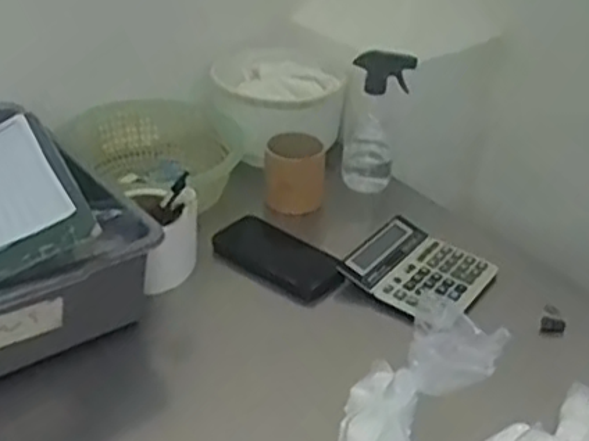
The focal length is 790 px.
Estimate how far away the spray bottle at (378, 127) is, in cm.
115.6
